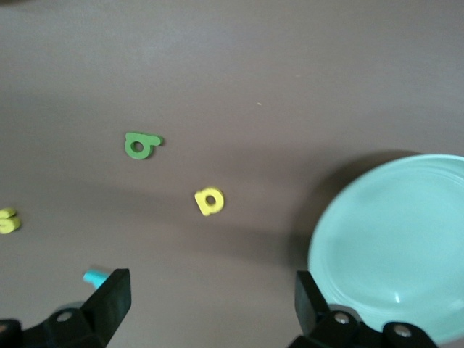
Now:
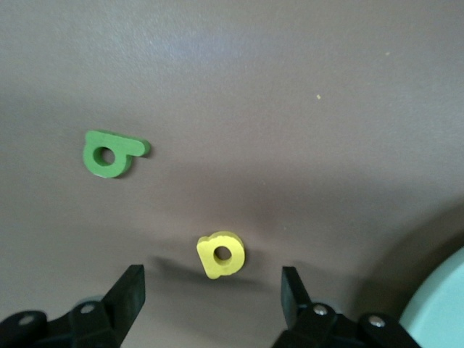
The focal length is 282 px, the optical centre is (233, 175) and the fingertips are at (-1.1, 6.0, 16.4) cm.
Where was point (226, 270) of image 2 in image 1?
[213, 210]
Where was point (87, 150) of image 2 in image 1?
[127, 143]
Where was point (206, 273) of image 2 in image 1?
[202, 212]
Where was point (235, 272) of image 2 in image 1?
[219, 211]
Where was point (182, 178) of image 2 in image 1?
[183, 157]
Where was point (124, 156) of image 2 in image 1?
[148, 146]
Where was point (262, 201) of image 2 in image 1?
[234, 166]
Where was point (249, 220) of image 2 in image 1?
[225, 179]
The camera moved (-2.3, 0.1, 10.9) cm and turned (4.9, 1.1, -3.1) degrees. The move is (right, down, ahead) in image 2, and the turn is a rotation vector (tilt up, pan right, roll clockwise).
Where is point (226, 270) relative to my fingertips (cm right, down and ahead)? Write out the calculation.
In image 1: (213, 210)
Lens distortion: small
Without the rotation = (213, 210) rotated by (-4.9, -1.1, 3.1) degrees = (205, 234)
Shift in y = 234 - 270 = -36 px
Pixels from centre = 234 - 175 = 59 px
Depth = (focal length * move down - pixels from centre * move ahead) / shift = (282 * 0.1 - 59 * 10.9) / (-36) = (28.2 - 643.1) / (-36) = -614.9 / (-36) = 17.1 cm
Right of the camera = (x - centre x) * depth / focal length = (226 - 233) * 17.1 / 282 = -0.4 cm
Down from the camera = (y - centre y) * depth / focal length = (270 - 175) * 17.1 / 282 = 5.8 cm
Offset = (right, down, depth) - fingertips = (-0.4, 5.8, 17.1) - (-1.1, 6.0, 16.4) = (0.7, -0.2, 0.7) cm
Between the fingers? maybe
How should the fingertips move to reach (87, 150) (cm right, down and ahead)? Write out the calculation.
In image 1: (127, 143)
Lens distortion: small
Without the rotation = (127, 143) rotated by (-4.9, -1.1, 3.1) degrees = (123, 161)
Shift in x = 123 - 87 = 36 px
Pixels from centre = 123 - 233 = -110 px
Depth = (focal length * move right - pixels from centre * move ahead) / shift = (282 * (-2.3) - (-110) * 10.9) / 36 = (-648.6 - (-1199)) / 36 = 550.4 / 36 = 15.3 cm
Right of the camera = (x - centre x) * depth / focal length = (87 - 233) * 15.3 / 282 = -7.9 cm
Down from the camera = (y - centre y) * depth / focal length = (150 - 175) * 15.3 / 282 = -1.4 cm
Offset = (right, down, depth) - fingertips = (-7.9, -1.4, 15.3) - (-1.1, 6.0, 16.4) = (-6.8, -7.4, -1.1) cm
Between the fingers? no
